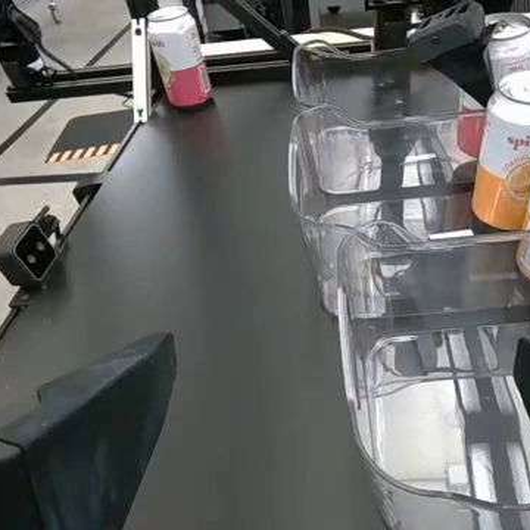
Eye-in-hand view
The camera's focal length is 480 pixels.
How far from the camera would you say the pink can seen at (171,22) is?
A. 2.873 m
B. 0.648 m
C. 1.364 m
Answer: B
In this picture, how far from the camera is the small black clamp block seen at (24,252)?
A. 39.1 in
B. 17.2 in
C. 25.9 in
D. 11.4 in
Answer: B
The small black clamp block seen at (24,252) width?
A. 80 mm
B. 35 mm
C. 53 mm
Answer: C
